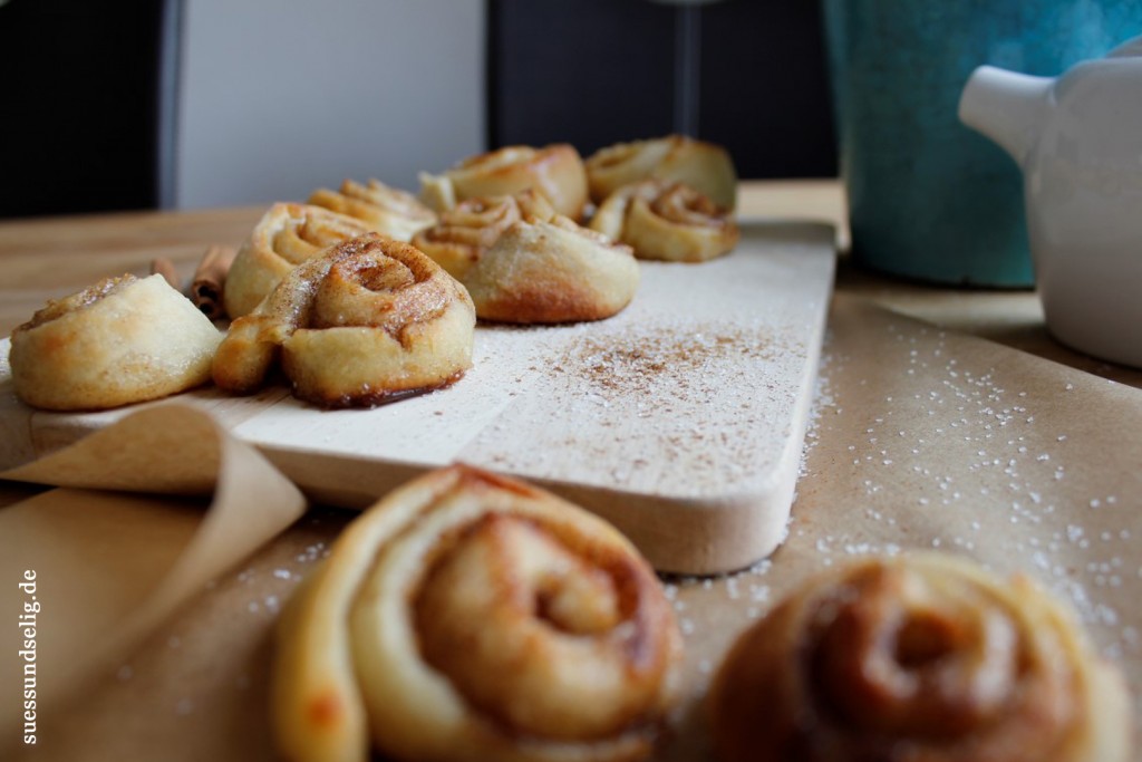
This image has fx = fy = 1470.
From one end to the other, the baked dough swirl at pixel (354, 327) is roughly 7.6 cm.
The real width of the cinnamon stick at pixel (211, 280) is roughly 1.1 cm.
The estimated width of the teapot spout at pixel (1005, 107) is 2.6 cm.
